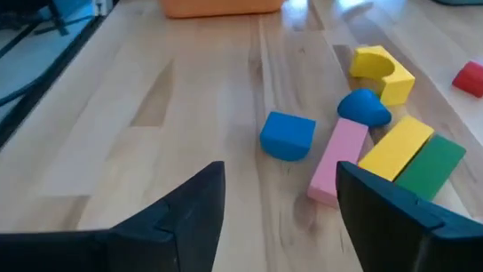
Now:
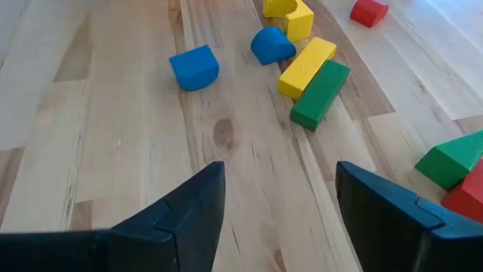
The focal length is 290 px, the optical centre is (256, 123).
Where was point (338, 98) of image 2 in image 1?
[448, 180]
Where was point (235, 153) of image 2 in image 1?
[319, 239]
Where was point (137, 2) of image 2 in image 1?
[218, 51]
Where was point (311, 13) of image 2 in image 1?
[412, 78]
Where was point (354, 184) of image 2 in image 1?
on the gripper
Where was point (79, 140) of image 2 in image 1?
[145, 196]
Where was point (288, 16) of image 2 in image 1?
[384, 79]
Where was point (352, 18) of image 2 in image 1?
[455, 85]
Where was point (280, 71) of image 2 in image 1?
[371, 141]
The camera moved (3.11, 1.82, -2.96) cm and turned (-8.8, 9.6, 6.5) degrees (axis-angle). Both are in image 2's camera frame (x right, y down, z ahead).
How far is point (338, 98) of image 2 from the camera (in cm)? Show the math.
Same point in image 1: (448, 180)
Lens distortion: small
Without the rotation = (448, 180) rotated by (8.8, -9.6, -6.5) degrees = (385, 115)
Shift in x = 385 − 338 = 47 px
Pixels from centre = 385 − 256 = 129 px
Depth = (focal length × move right − pixels from centre × move ahead) ÷ shift = (290 × 3.11 − 129 × (-2.96)) ÷ 47 = (901.9 − (-381.84)) ÷ 47 = 1283.74 ÷ 47 = 27.3 cm
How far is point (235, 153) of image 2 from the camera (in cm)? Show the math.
Same point in image 1: (319, 239)
Lens distortion: small
Without the rotation = (319, 239) rotated by (8.8, -9.6, -6.5) degrees = (277, 183)
Shift in x = 277 − 235 = 42 px
Pixels from centre = 277 − 256 = 21 px
Depth = (focal length × move right − pixels from centre × move ahead) ÷ shift = (290 × 3.11 − 21 × (-2.96)) ÷ 42 = (901.9 − (-62.16)) ÷ 42 = 964.06 ÷ 42 = 23.0 cm
